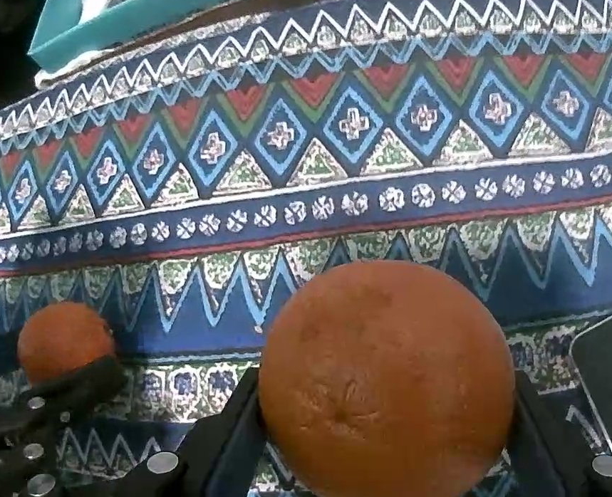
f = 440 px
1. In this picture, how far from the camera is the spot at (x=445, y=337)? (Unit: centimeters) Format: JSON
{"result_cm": 8.1}
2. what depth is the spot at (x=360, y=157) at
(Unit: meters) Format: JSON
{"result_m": 0.204}
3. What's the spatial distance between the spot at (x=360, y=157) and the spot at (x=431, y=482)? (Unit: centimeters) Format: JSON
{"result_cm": 15.6}
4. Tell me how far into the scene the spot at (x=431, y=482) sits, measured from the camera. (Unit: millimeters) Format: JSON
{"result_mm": 77}
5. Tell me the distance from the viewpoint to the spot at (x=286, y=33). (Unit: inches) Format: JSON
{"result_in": 8.4}
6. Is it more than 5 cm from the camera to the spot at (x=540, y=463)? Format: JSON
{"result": true}
